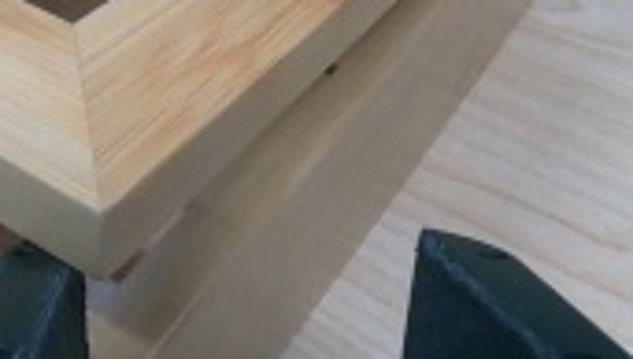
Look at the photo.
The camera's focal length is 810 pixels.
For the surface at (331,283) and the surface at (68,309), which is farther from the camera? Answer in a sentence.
The surface at (331,283) is deeper.
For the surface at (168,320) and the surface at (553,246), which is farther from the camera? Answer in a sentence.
The surface at (553,246) is deeper.
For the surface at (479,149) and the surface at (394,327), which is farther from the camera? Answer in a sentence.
The surface at (479,149) is deeper.
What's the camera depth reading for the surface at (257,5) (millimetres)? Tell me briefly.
109 mm.
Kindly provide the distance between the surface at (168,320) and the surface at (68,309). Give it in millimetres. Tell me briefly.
Estimated: 22 mm.
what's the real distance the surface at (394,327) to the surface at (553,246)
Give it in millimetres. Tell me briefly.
Around 54 mm, point to point.
